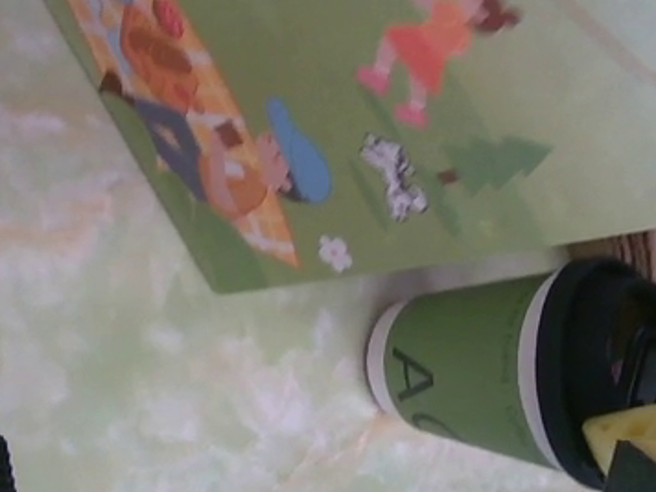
(1) How far to the side of the end effector does the small olive-green paper cup near [474, 378] lie?
Options: 6.4 cm to the right | 6.4 cm to the left
Solution: 6.4 cm to the right
(2) How far is it, along the gripper's heading, from the fingertips to the small olive-green paper cup near [474, 378]?
Options: 14.3 cm | 8.4 cm
Solution: 14.3 cm
